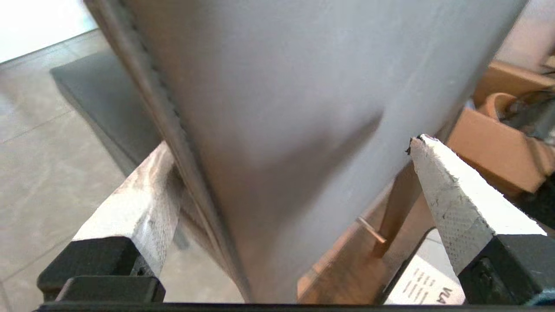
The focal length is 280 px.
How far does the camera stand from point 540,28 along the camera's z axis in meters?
0.824

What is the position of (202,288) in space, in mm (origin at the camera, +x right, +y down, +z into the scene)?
(-197, 331, 717)

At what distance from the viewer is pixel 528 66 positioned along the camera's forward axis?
88.6cm

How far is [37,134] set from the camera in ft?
3.675

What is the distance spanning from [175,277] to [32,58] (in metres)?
1.552

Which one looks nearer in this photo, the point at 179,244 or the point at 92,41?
the point at 179,244

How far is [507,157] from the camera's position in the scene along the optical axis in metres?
0.729

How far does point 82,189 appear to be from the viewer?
0.935 metres

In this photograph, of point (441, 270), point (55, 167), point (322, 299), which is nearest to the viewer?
point (441, 270)

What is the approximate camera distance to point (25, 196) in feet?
3.015

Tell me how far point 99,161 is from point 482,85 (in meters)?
1.364

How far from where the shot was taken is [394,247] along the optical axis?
0.788 meters

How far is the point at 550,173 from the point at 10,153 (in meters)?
1.738

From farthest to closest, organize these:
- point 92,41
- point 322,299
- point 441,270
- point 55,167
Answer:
1. point 92,41
2. point 55,167
3. point 322,299
4. point 441,270

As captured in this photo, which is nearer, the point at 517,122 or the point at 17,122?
the point at 517,122

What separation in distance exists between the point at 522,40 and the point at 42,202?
1616mm

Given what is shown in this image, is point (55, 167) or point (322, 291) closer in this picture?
point (322, 291)

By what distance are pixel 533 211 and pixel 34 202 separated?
4.825ft

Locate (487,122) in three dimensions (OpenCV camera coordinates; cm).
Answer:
(57.4, -10.5, 76.6)

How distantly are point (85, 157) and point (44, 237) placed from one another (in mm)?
320

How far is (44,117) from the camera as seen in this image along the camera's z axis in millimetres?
1192

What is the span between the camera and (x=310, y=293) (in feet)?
2.329

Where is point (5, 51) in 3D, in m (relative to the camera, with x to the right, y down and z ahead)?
(-1.377, -0.548, 1.396)
